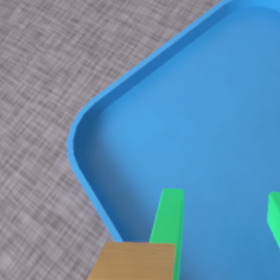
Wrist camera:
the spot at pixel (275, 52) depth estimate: 26.3 centimetres
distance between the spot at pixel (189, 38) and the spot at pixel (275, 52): 7.9 centimetres
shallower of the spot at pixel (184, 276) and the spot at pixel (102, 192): the spot at pixel (184, 276)
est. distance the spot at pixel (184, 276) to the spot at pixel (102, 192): 9.3 centimetres
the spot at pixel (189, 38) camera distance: 28.6 centimetres
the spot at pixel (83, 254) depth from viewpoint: 27.2 centimetres
